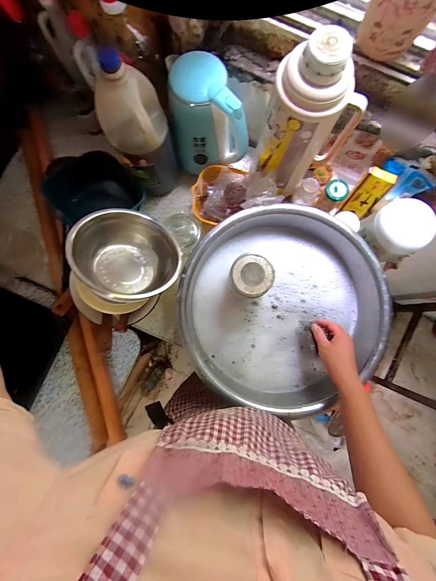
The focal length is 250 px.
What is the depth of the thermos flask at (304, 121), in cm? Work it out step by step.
Opposite edges: (255, 166), (354, 68)
Real size ~ 25.5 cm
Apparent size = sqrt((354 - 255)**2 + (166 - 68)**2) = 139 px
Depth = focal length * real size / apparent size = 250 * 25.5 / 139 = 45.9 cm
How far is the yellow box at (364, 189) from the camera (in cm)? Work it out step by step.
Opposite edges: (339, 210), (397, 176)
Real size ~ 15.3 cm
Apparent size = sqrt((397 - 339)**2 + (210 - 176)**2) = 67 px
Depth = focal length * real size / apparent size = 250 * 15.3 / 67 = 57.1 cm
